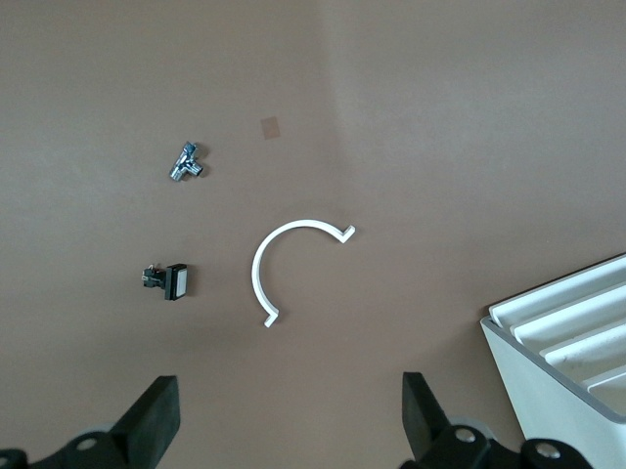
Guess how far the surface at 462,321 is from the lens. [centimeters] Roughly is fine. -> About 59 cm
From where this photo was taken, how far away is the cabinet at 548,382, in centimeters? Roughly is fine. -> About 42 cm
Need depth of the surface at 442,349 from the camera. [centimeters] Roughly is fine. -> About 60 cm
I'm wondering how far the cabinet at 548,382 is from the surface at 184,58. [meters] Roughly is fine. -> About 0.63 m
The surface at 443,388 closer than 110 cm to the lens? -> Yes
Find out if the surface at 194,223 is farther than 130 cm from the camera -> No
